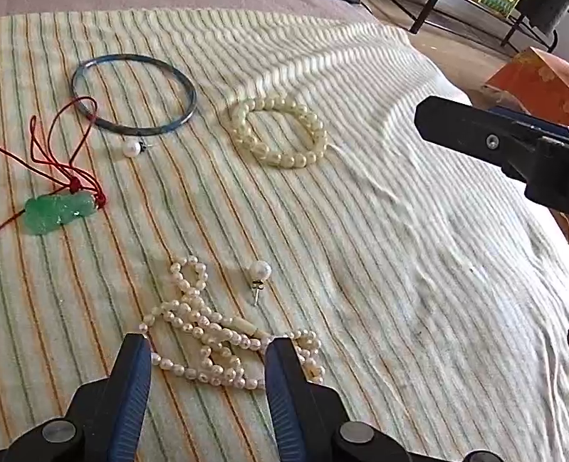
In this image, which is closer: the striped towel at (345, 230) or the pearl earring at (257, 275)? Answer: pearl earring
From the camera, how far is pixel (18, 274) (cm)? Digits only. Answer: 14
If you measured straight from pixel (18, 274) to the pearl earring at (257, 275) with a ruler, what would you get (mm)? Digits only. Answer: 94
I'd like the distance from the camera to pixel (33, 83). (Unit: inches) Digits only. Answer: 8
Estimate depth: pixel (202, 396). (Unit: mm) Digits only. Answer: 143
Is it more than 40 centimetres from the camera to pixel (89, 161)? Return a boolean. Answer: false
